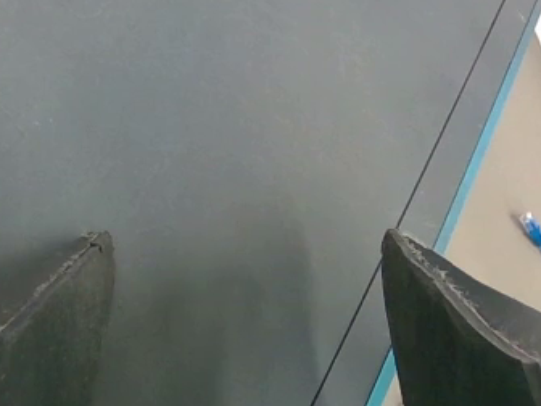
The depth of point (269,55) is 19.8 cm.
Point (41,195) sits 15.0 cm from the camera.
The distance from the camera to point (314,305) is 18.3 cm.
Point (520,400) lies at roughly 7.7 cm from the camera.
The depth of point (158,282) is 16.0 cm.
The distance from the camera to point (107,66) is 16.8 cm.
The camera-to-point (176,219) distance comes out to 16.7 cm.
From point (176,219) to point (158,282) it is 1.8 cm.
